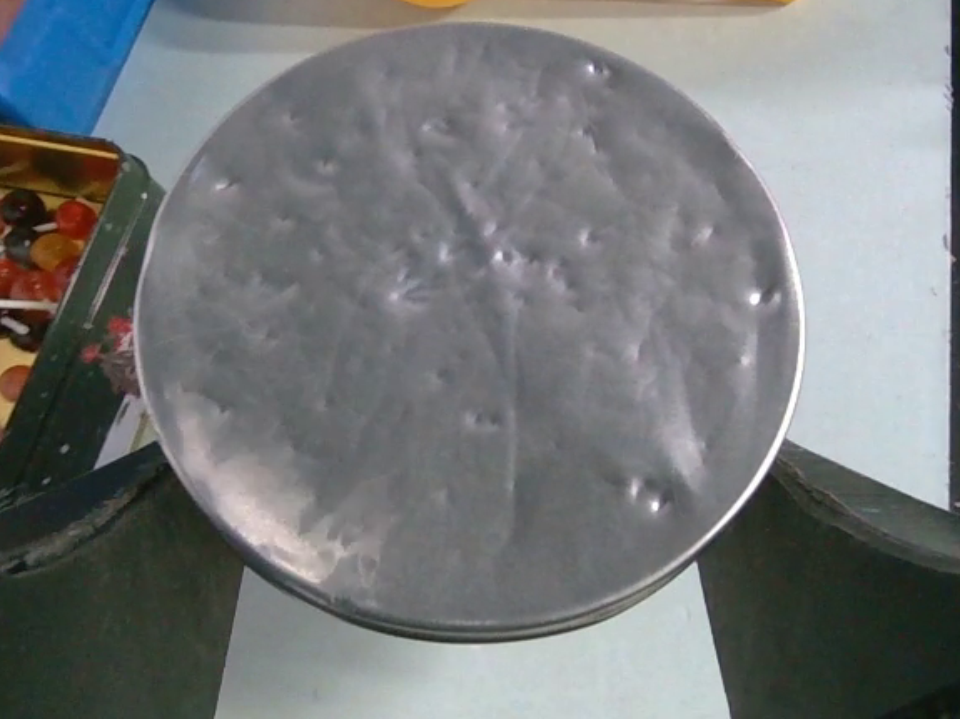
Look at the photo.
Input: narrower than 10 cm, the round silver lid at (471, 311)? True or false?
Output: true
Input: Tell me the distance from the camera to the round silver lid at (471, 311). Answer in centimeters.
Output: 9
